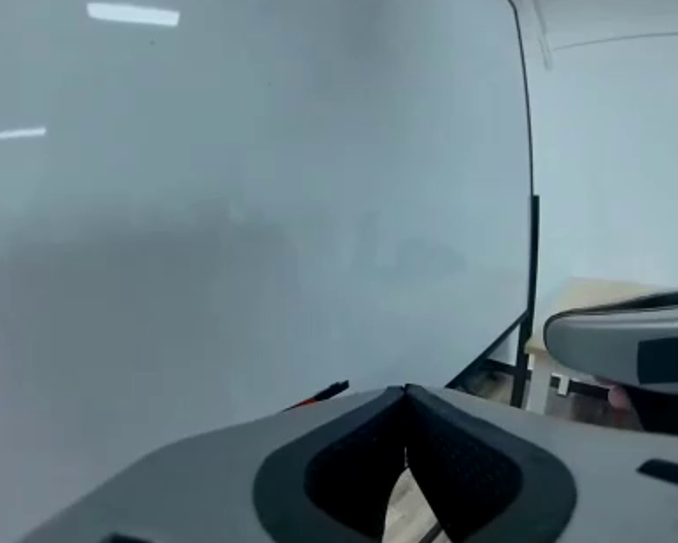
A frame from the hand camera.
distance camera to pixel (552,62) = 96 centimetres.
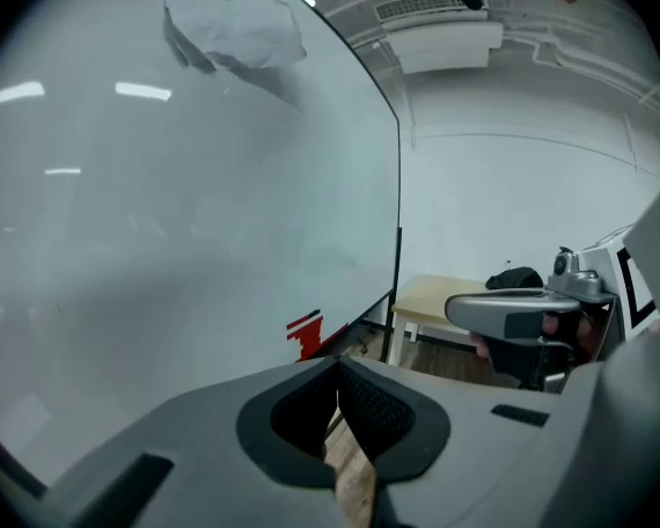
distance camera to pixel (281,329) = 29 centimetres.
